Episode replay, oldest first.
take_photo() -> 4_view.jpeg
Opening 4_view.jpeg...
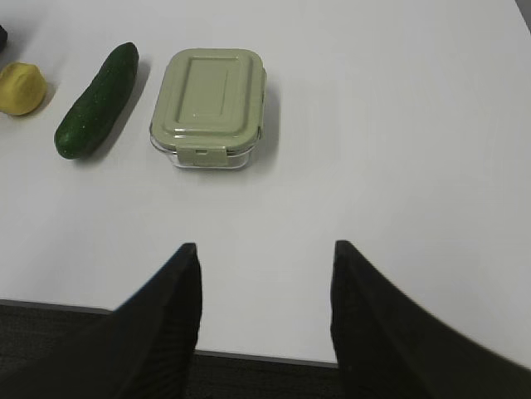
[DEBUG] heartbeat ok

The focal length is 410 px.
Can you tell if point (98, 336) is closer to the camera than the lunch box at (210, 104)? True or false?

true

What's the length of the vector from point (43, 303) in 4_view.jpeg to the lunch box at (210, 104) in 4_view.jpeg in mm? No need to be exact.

225 mm

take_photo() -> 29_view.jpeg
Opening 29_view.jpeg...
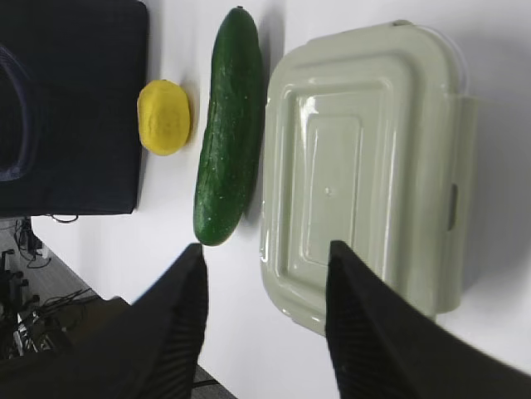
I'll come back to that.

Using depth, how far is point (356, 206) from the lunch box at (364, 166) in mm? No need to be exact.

18 mm

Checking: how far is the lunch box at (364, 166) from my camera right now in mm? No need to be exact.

172 mm

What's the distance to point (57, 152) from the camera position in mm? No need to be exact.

394 mm

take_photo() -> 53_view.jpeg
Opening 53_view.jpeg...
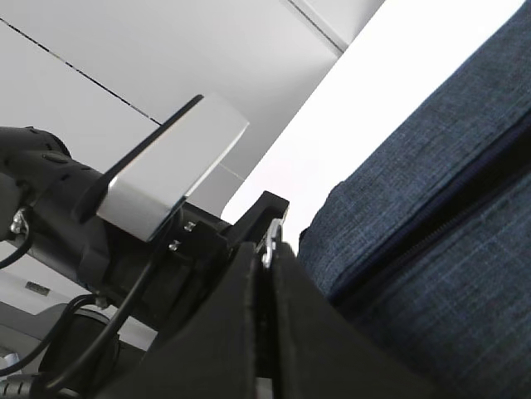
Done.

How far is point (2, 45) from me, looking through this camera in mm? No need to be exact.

865 mm

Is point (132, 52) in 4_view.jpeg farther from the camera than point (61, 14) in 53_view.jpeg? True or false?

false

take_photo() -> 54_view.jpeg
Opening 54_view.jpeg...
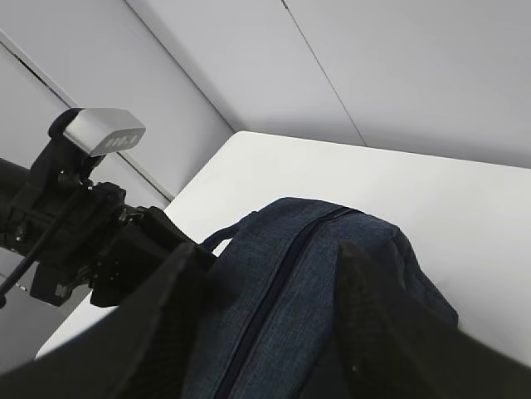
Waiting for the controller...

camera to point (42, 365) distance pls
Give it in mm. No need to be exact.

64 mm

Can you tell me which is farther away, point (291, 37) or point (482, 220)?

point (291, 37)

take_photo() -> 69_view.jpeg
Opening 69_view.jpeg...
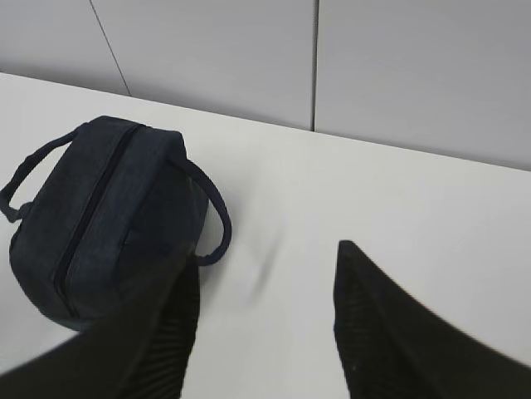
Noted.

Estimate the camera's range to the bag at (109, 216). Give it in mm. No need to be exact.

388 mm

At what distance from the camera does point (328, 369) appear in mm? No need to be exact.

477 mm

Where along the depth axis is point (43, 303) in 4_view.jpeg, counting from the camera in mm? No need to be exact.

343 mm

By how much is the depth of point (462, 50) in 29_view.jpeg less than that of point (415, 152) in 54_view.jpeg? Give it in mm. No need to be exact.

440 mm

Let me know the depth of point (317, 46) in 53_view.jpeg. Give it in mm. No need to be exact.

836 mm

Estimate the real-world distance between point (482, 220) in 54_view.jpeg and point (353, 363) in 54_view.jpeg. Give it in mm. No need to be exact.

398 mm

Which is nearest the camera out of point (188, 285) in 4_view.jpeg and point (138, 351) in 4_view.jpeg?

point (138, 351) in 4_view.jpeg

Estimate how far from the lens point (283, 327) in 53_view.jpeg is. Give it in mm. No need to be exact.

77 mm

